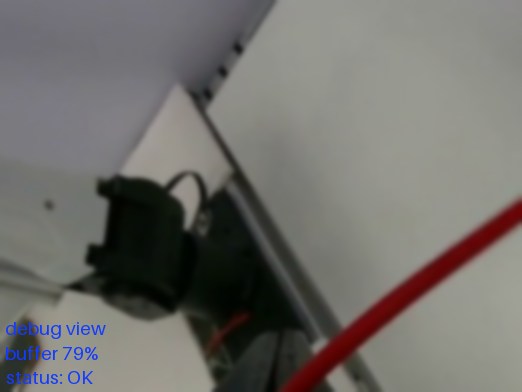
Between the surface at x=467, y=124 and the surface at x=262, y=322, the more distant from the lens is the surface at x=262, y=322.
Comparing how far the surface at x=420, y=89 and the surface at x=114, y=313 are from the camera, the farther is the surface at x=114, y=313.
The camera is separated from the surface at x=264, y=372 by 4 in.
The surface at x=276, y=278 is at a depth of 19 in.
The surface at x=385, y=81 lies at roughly 18 in from the camera.
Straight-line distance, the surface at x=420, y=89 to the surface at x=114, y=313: 16 in.
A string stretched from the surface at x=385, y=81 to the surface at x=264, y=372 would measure 15 in.
